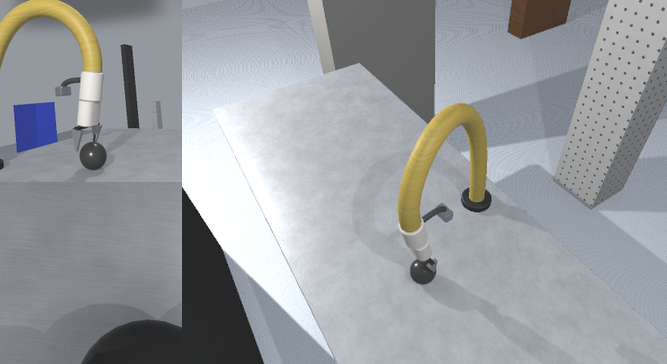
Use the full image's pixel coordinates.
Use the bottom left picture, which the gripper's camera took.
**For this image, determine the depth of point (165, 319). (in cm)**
18.3 centimeters.

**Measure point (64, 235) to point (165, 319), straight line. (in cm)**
6.9 centimeters.

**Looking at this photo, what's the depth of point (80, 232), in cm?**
18.3 centimeters.

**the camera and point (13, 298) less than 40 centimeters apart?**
Yes.

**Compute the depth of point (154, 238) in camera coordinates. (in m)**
0.179 meters.

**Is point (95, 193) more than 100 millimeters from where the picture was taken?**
Yes.

